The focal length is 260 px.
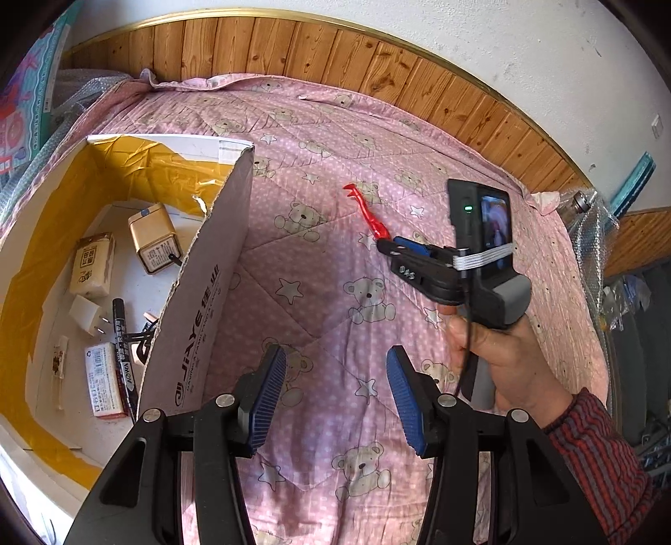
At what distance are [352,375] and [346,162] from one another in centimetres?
32.7

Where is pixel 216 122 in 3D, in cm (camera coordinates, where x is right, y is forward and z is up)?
(-21.7, 36.5, 29.5)

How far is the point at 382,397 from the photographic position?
0.241m

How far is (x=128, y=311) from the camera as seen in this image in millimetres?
200

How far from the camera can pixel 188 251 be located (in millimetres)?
123

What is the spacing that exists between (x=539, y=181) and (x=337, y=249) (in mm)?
778

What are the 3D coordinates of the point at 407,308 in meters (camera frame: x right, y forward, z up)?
(0.086, 0.301, -0.029)

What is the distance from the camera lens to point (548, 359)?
1.108 feet

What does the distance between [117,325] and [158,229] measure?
0.104 metres

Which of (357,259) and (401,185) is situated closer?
(357,259)

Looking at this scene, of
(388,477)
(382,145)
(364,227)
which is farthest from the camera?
(382,145)

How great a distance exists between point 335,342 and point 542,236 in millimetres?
687

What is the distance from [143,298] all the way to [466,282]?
0.303 meters

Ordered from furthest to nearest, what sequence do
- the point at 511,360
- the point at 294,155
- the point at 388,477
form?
the point at 294,155 → the point at 388,477 → the point at 511,360

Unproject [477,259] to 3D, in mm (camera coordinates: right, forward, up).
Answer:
(108, 173, 19)

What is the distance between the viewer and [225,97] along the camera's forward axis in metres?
0.413

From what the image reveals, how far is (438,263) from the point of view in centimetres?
20.1

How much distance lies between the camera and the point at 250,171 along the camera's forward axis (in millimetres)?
205

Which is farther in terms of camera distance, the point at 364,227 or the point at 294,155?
the point at 294,155

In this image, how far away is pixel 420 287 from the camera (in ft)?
0.694

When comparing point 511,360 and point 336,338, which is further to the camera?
point 336,338

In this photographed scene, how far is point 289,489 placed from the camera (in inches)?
6.76

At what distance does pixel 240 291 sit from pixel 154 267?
0.101 m
